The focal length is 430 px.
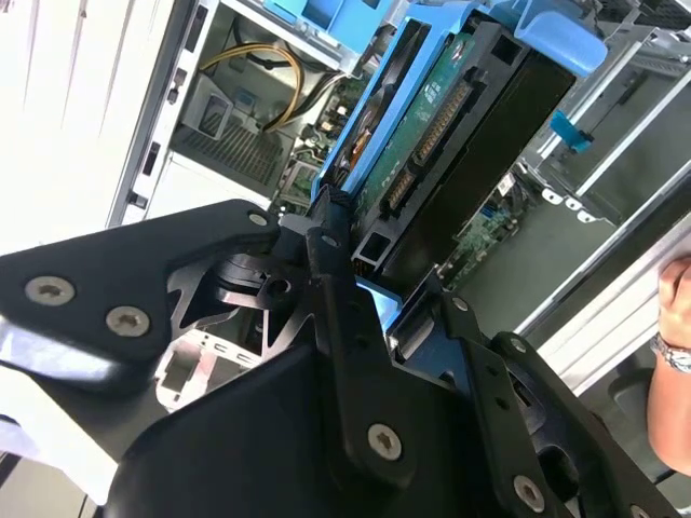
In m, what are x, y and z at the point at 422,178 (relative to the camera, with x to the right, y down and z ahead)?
(0.022, -0.022, 0.120)

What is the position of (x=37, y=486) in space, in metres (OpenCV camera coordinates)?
(-0.991, 0.742, 1.371)

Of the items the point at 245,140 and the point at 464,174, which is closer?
the point at 464,174

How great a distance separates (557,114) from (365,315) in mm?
220

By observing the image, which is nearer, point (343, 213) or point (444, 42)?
point (444, 42)

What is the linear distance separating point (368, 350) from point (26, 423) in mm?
56

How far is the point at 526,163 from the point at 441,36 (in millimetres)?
235

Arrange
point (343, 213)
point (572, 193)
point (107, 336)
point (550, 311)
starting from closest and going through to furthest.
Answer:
1. point (107, 336)
2. point (343, 213)
3. point (572, 193)
4. point (550, 311)

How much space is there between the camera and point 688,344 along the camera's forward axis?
1.762 feet

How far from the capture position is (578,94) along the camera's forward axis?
299 millimetres

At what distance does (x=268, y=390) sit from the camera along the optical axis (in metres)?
0.071

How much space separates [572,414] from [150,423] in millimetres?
89

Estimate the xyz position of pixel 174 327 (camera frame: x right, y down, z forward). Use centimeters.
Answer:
(-3.7, 1.5, 9.3)

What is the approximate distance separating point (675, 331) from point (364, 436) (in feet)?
2.104

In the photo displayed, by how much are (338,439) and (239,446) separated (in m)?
0.014

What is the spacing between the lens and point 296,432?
6.6cm

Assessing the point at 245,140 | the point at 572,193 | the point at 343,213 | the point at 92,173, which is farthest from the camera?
the point at 92,173

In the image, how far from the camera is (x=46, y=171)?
482 mm

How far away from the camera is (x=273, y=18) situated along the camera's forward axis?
251 mm

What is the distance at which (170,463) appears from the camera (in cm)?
5.4

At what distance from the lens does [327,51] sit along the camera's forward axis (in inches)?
10.21

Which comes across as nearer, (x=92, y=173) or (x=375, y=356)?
(x=375, y=356)

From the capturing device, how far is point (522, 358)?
0.370 ft
